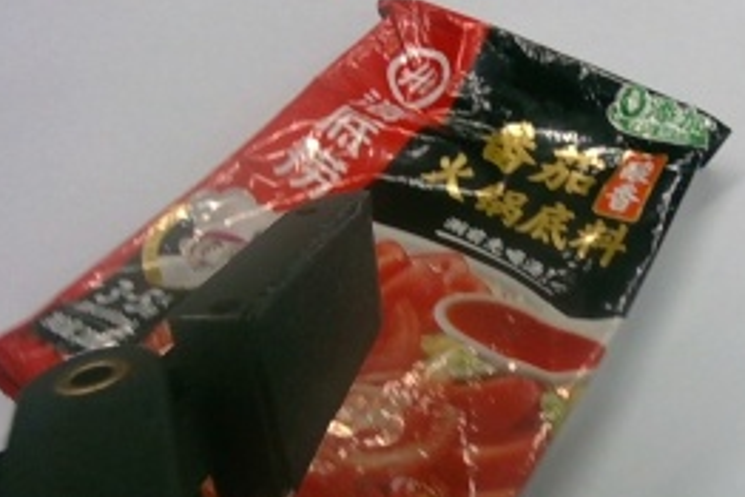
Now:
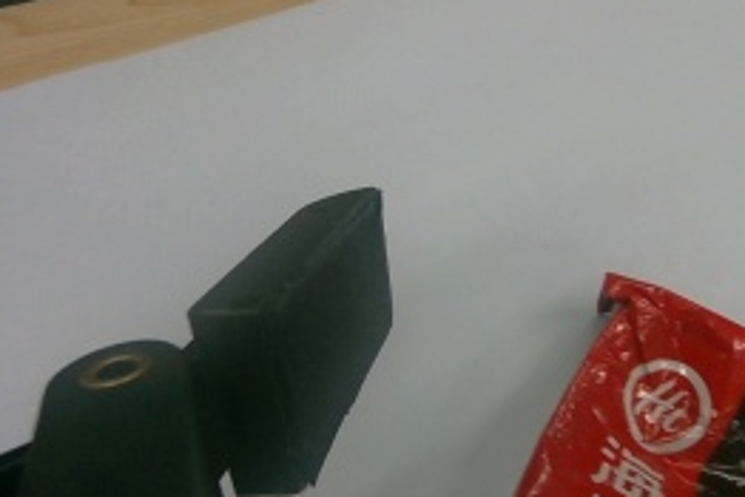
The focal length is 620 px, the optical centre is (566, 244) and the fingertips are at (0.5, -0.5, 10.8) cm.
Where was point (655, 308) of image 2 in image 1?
[413, 15]
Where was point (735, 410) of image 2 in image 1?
[466, 72]
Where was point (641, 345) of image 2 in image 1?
[403, 39]
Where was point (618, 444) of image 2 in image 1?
[379, 96]
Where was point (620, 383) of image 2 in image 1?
[386, 64]
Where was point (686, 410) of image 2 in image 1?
[435, 79]
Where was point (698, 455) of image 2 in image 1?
[440, 105]
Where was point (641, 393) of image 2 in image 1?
[404, 73]
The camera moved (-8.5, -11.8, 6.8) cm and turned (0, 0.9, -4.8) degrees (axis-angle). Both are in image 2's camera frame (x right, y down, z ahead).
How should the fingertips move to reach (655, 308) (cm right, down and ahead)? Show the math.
In image 1: (413, 15)
Lens distortion: small
Corrected for the turn = (413, 15) rotated by (0, -0.9, 4.8) degrees = (422, 2)
Disparity in y = 2 − 308 = -306 px
Pixels from centre = 2 − 244 = -242 px
Depth = (focal length × move down − pixels from centre × move ahead) ÷ disparity = (620 × (-11.8) − (-242) × 6.8) ÷ (-306) = (-7316 − (-1645.6)) ÷ (-306) = -5670.4 ÷ (-306) = 18.5 cm
Right of the camera = (x − centre x) × depth ÷ focal length = (655 − 566) × 18.5 ÷ 620 = 2.7 cm
Down from the camera = (y − centre y) × depth ÷ focal length = (308 − 244) × 18.5 ÷ 620 = 1.9 cm
Offset = (right, down, depth) − fingertips = (2.7, 1.9, 18.5) − (0.5, -0.5, 10.8) = (2.2, 2.4, 7.7) cm
Would closing now pinch that exact spot? no
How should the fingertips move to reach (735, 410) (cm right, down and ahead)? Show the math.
In image 1: (466, 72)
Lens distortion: small
Corrected for the turn = (466, 72) rotated by (0, -0.9, 4.8) degrees = (471, 63)
Disparity in y = 63 − 410 = -347 px
Pixels from centre = 63 − 244 = -181 px
Depth = (focal length × move down − pixels from centre × move ahead) ÷ disparity = (620 × (-11.8) − (-181) × 6.8) ÷ (-347) = (-7316 − (-1230.8)) ÷ (-347) = -6085.2 ÷ (-347) = 17.5 cm
Right of the camera = (x − centre x) × depth ÷ focal length = (735 − 566) × 17.5 ÷ 620 = 4.8 cm
Down from the camera = (y − centre y) × depth ÷ focal length = (410 − 244) × 17.5 ÷ 620 = 4.7 cm
Offset = (right, down, depth) − fingertips = (4.8, 4.7, 17.5) − (0.5, -0.5, 10.8) = (4.3, 5.2, 6.7) cm
Would closing now pinch that exact spot? no
